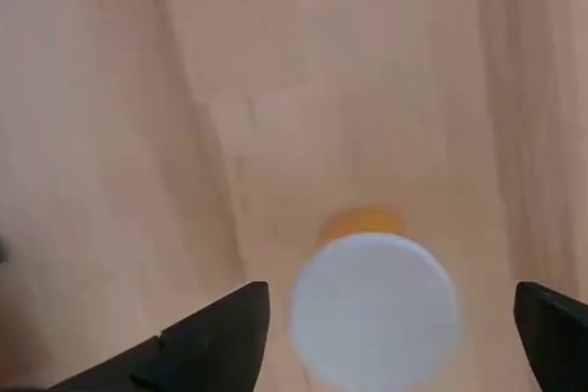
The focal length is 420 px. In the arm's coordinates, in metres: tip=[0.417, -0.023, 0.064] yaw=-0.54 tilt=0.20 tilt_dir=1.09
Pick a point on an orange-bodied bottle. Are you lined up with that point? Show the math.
Orange-bodied bottle: pixel (374, 308)
Where the gripper would land: (397, 297)
Offset right in the image ≈ -0.006 m
Offset up in the image ≈ -0.002 m
Image right, in the arm's axes = (cos(yaw), sin(yaw)) = (cos(-0.54), sin(-0.54)) = (0.858, -0.514)
Image up, in the arm's axes = (-sin(yaw), cos(yaw)) = (0.514, 0.858)
Move = offset right × image right + offset up × image up = -0.006 × (0.858, -0.514) + (-0.002) × (0.514, 0.858) = (-0.006, 0.001) m
New position = tip + move = (0.417, -0.023) + (-0.006, 0.001) = (0.411, -0.022) m
Distance to move = √((-0.006)² + 0.001²) = 0.006 m
Lined up (within 0.02 m)? 0.006 < 0.02, so yes
